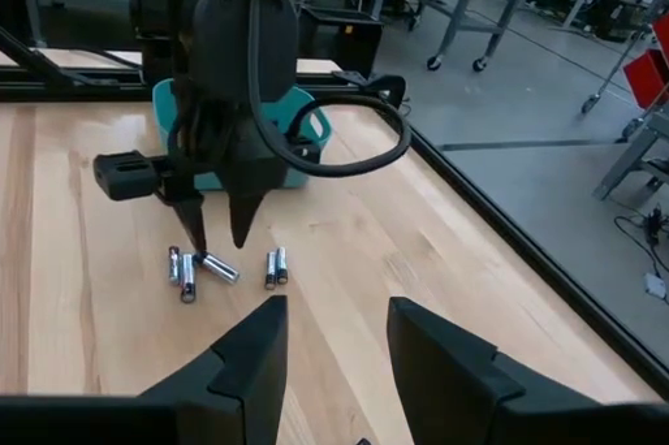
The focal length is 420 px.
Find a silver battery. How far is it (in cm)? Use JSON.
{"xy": [215, 266], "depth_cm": 40.8}
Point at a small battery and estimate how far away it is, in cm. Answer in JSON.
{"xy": [189, 275], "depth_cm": 39.2}
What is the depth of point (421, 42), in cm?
417.9
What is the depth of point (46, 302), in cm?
35.3
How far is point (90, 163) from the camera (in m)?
0.500
